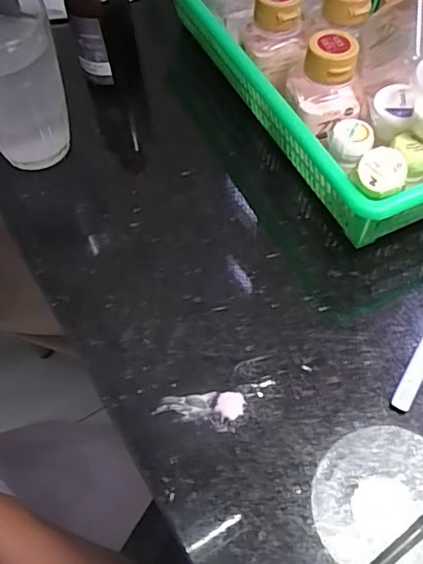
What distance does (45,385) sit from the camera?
1.109 meters

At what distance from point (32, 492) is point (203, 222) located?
28.4 cm

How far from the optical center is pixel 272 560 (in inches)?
9.08

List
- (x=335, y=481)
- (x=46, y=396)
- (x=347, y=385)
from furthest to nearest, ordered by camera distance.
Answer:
(x=46, y=396) → (x=347, y=385) → (x=335, y=481)

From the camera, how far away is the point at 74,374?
1.122m

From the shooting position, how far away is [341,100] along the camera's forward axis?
322mm

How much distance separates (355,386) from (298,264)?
0.266ft

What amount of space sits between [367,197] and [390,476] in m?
0.135

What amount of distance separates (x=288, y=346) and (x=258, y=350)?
0.017 meters

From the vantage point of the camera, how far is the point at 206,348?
28.9cm

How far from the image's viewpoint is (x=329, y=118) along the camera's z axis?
0.324m

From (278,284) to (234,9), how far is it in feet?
0.699

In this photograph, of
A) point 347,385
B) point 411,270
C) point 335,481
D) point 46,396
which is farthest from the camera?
point 46,396

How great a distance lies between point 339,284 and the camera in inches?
12.07

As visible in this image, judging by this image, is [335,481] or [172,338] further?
[172,338]

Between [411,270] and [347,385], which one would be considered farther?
[411,270]

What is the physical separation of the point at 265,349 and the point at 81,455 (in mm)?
298

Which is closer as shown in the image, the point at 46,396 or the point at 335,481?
the point at 335,481

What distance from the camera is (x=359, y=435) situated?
0.849 ft

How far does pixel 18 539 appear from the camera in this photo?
0.356 metres

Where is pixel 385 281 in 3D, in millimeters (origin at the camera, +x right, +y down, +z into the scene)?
(101, 0, 308)

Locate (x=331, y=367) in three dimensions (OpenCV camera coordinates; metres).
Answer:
(0.064, 0.045, 0.280)

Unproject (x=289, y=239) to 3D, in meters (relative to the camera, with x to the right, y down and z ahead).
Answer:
(0.048, -0.026, 0.328)
